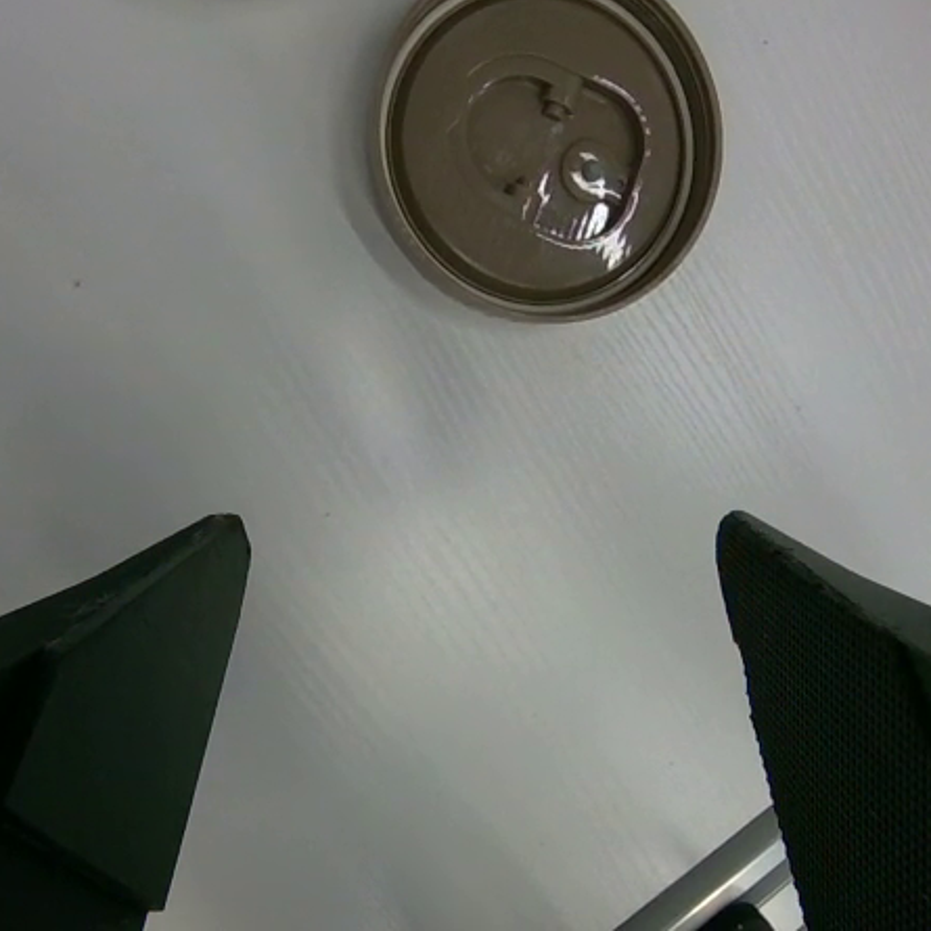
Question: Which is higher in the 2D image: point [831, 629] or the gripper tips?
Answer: The gripper tips

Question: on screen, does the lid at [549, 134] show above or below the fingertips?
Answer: Above

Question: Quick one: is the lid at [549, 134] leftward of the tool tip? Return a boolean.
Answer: False

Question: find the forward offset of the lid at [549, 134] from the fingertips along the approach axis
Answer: 0.167 m

